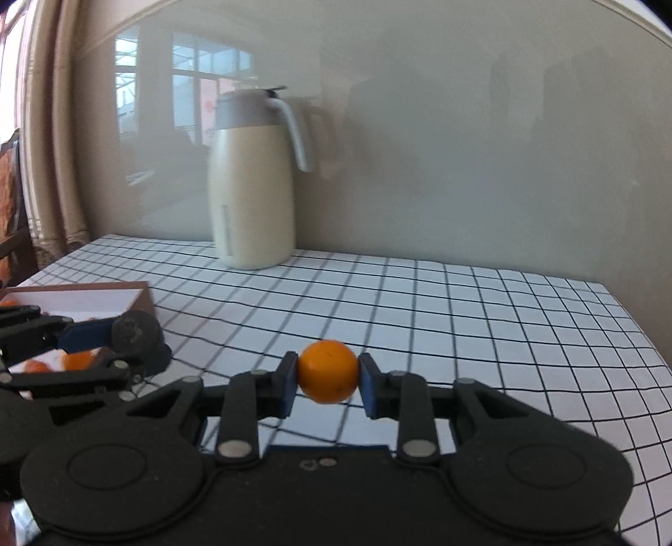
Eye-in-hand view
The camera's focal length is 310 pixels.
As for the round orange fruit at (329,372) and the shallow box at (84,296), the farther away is the shallow box.
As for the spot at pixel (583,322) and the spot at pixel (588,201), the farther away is the spot at pixel (588,201).
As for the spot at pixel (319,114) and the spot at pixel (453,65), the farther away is the spot at pixel (319,114).
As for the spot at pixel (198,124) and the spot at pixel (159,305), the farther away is the spot at pixel (198,124).
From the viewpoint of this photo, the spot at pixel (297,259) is 20.0 inches away.
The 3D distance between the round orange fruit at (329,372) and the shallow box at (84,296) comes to 15.9 inches.
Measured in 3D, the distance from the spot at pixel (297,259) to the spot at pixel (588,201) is 20.3 inches.
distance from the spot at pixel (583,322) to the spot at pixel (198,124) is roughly 28.3 inches
